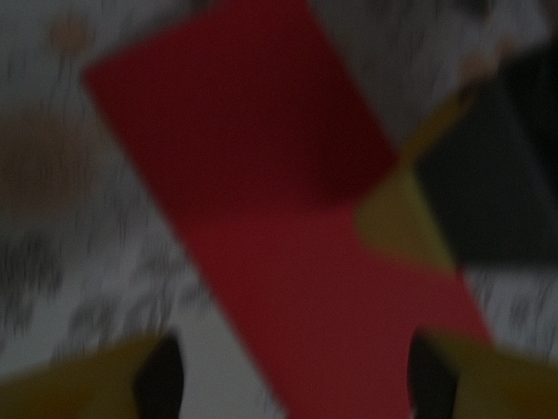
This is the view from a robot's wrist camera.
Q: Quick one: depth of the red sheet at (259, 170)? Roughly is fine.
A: 0.20 meters
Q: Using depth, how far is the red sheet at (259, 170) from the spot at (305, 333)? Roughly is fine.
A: 0.07 meters
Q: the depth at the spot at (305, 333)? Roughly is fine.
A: 0.21 meters
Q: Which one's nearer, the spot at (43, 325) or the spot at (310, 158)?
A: The spot at (43, 325)
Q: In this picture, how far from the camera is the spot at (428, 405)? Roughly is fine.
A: 0.08 meters
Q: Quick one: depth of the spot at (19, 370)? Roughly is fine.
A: 0.16 meters
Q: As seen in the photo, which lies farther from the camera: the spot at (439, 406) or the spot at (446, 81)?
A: The spot at (446, 81)
